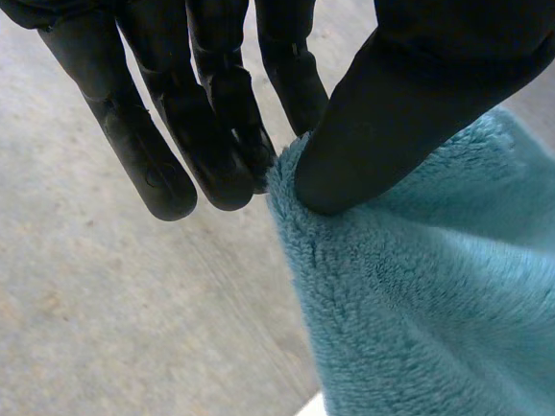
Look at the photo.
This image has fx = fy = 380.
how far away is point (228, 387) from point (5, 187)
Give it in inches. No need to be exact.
20 inches.

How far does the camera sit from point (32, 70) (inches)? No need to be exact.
26 inches.

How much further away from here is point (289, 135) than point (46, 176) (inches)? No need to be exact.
6 inches.

